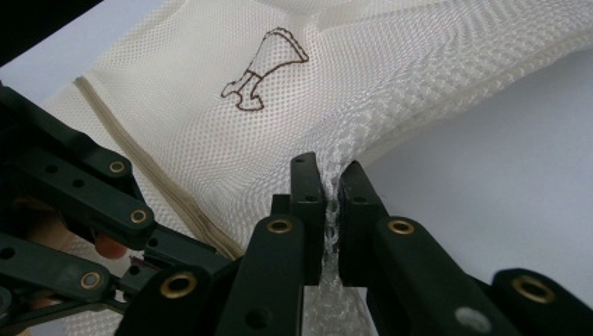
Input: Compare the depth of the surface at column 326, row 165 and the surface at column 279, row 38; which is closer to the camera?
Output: surface at column 326, row 165
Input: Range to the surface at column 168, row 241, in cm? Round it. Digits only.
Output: 11
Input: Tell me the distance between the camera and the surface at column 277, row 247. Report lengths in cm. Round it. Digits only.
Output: 7
